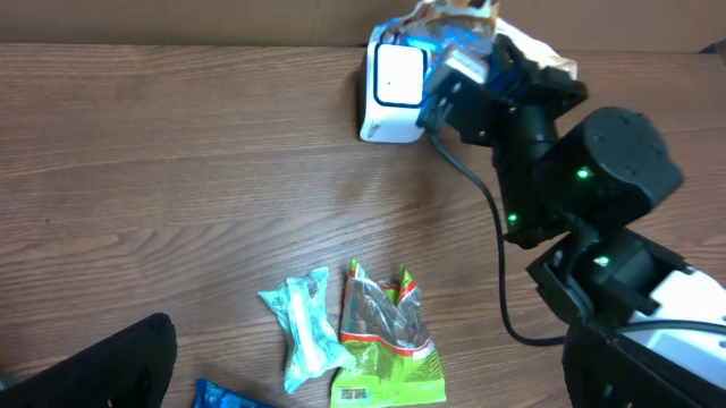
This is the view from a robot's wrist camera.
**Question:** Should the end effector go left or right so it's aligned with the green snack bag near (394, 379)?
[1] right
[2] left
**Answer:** [1] right

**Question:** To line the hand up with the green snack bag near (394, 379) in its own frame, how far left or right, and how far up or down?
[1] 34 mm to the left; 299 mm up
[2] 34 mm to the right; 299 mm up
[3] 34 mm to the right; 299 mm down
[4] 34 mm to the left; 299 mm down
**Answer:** [3] 34 mm to the right; 299 mm down

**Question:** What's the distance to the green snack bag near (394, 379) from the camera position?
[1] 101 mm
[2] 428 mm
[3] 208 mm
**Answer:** [2] 428 mm

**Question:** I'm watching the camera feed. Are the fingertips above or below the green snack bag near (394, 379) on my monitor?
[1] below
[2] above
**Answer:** [2] above

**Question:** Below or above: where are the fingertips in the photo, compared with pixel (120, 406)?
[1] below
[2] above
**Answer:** [2] above

